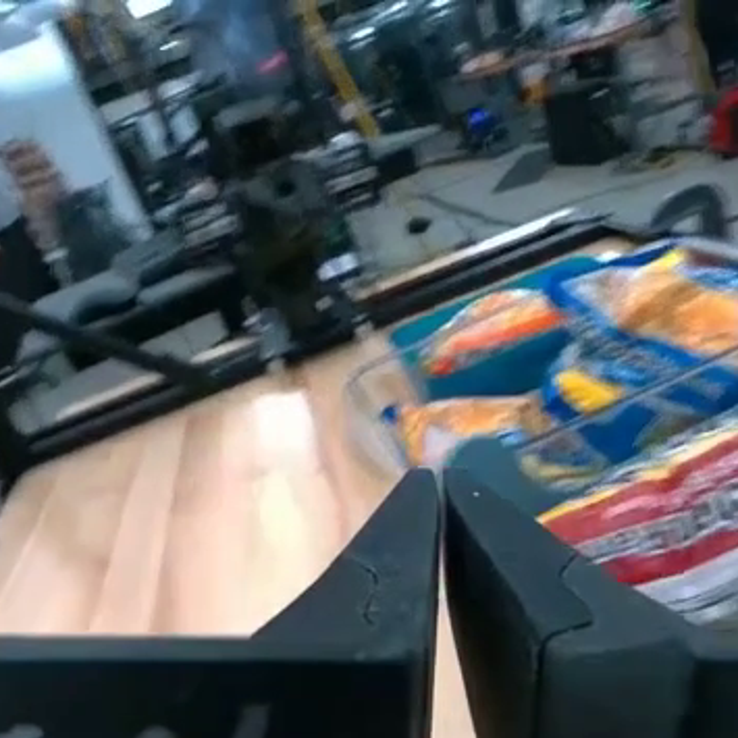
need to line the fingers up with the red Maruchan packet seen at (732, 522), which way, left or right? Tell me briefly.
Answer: Right.
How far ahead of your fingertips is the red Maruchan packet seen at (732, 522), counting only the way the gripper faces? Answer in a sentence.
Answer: I'd say 6.1 cm.
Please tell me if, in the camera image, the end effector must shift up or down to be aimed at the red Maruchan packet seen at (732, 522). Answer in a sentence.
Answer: Camera frame says down.
